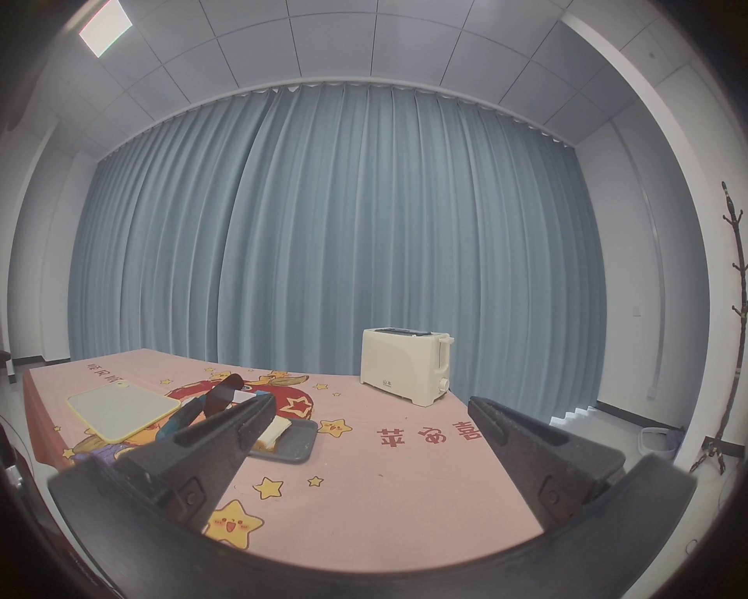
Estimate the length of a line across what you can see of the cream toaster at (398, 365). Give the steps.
Physical size ≈ 23.5 cm
Endpoints: (361, 362), (449, 371)
Size in the image = √((449 − 361)² + (371 − 362)²) = 88 px
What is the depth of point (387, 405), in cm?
42.5
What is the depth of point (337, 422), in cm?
34.6
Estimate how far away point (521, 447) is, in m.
0.056
